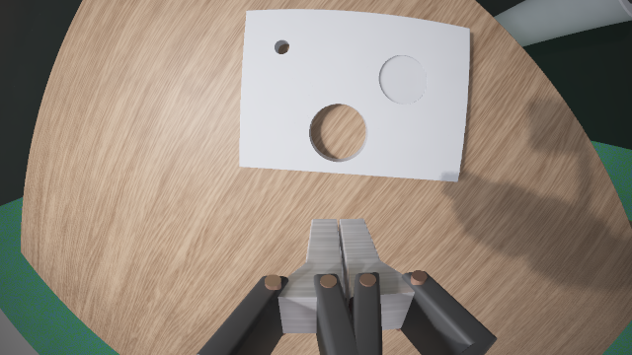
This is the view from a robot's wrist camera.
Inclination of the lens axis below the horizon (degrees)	76
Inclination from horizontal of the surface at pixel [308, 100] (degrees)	0
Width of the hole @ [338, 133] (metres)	0.05
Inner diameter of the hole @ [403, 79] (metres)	0.04
